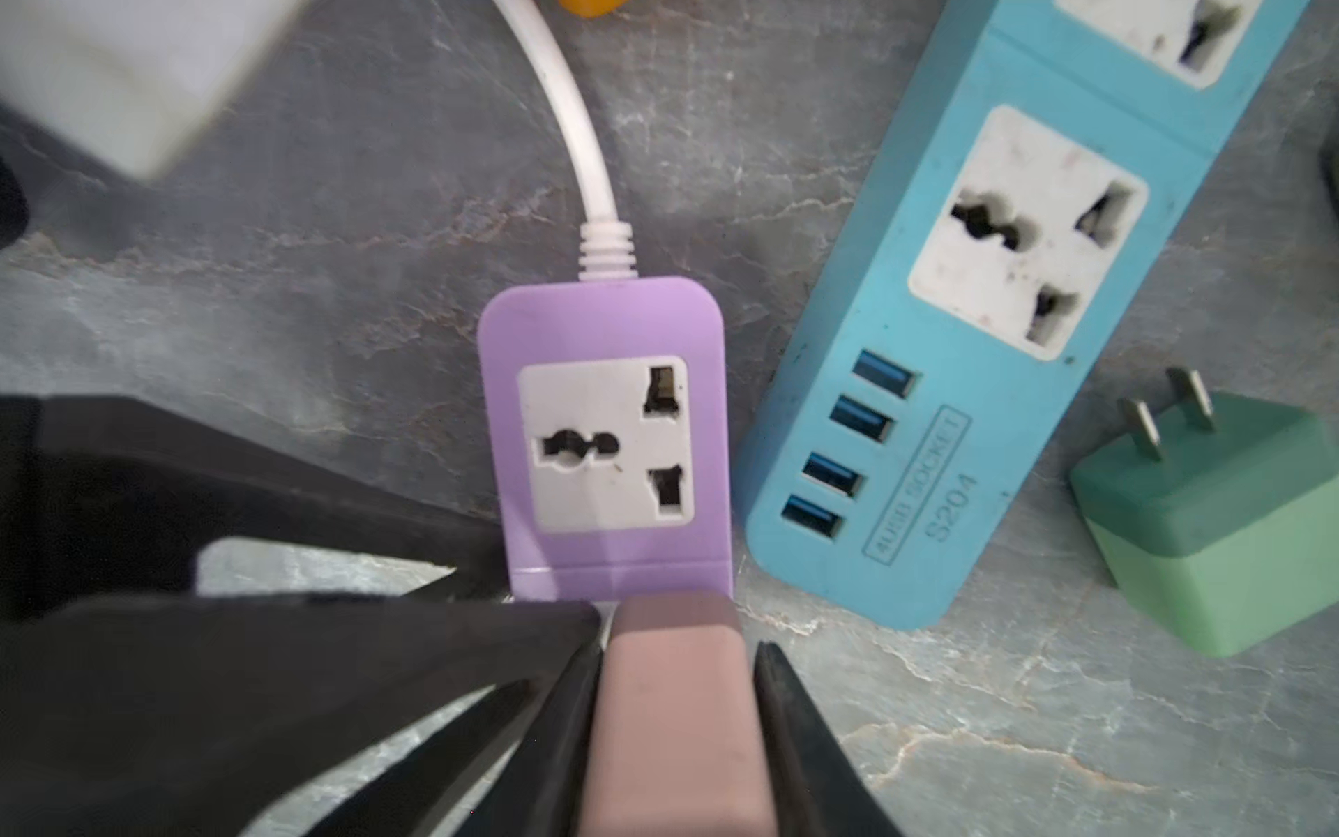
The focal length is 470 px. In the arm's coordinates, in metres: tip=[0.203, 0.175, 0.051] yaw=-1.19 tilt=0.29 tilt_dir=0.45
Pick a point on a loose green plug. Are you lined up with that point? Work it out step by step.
Loose green plug: at (1224, 522)
Going straight down, the gripper lands at: (672, 564)
Error right in the image: about 0.120 m
Error up in the image: about 0.025 m
Image right, in the arm's axes = (cos(yaw), sin(yaw)) = (cos(-1.19), sin(-1.19)) = (0.372, -0.928)
Image up, in the arm's axes = (-sin(yaw), cos(yaw)) = (0.928, 0.372)
Move = error right * image right + error up * image up = 0.120 * (0.372, -0.928) + 0.025 * (0.928, 0.372) = (0.068, -0.102) m
New position = tip + move = (0.203, 0.175) + (0.068, -0.102) = (0.271, 0.073) m
Length of the move = sqrt(0.068^2 + (-0.102)^2) = 0.123 m
Lined up (within 0.02 m)? 0.123 >= 0.02, so no
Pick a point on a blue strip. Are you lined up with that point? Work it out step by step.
Blue strip: at (942, 434)
Going straight down, the gripper lands at: (672, 564)
Error right in the image: about 0.055 m
Error up in the image: about 0.045 m
Image right, in the arm's axes = (cos(yaw), sin(yaw)) = (cos(-1.19), sin(-1.19)) = (0.372, -0.928)
Image up, in the arm's axes = (-sin(yaw), cos(yaw)) = (0.928, 0.372)
Move = error right * image right + error up * image up = 0.055 * (0.372, -0.928) + 0.045 * (0.928, 0.372) = (0.062, -0.034) m
New position = tip + move = (0.203, 0.175) + (0.062, -0.034) = (0.265, 0.141) m
Length of the move = sqrt(0.062^2 + (-0.034)^2) = 0.071 m
Lined up (within 0.02 m)? 0.071 >= 0.02, so no
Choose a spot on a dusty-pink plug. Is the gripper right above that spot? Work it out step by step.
Dusty-pink plug: at (674, 724)
Going straight down, the gripper lands at: (672, 564)
Error right in the image: about 0.001 m
Error up in the image: about 0.011 m (as if seen from straight overhead; perspective puts the point's pixel below the landing spot)
Image right, in the arm's axes = (cos(yaw), sin(yaw)) = (cos(-1.19), sin(-1.19)) = (0.372, -0.928)
Image up, in the arm's axes = (-sin(yaw), cos(yaw)) = (0.928, 0.372)
Move = error right * image right + error up * image up = 0.001 * (0.372, -0.928) + 0.011 * (0.928, 0.372) = (0.011, 0.003) m
New position = tip + move = (0.203, 0.175) + (0.011, 0.003) = (0.214, 0.178) m
Length of the move = sqrt(0.011^2 + 0.003^2) = 0.011 m
Lined up (within 0.02 m)? 0.011 < 0.02, so yes
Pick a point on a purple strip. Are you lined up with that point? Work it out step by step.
Purple strip: at (609, 326)
Going straight down, the gripper lands at: (672, 564)
Error right in the image: about -0.012 m
Error up in the image: about 0.064 m
Image right, in the arm's axes = (cos(yaw), sin(yaw)) = (cos(-1.19), sin(-1.19)) = (0.372, -0.928)
Image up, in the arm's axes = (-sin(yaw), cos(yaw)) = (0.928, 0.372)
Move = error right * image right + error up * image up = -0.012 * (0.372, -0.928) + 0.064 * (0.928, 0.372) = (0.055, 0.035) m
New position = tip + move = (0.203, 0.175) + (0.055, 0.035) = (0.258, 0.210) m
Length of the move = sqrt(0.055^2 + 0.035^2) = 0.065 m
Lined up (within 0.02 m)? 0.065 >= 0.02, so no
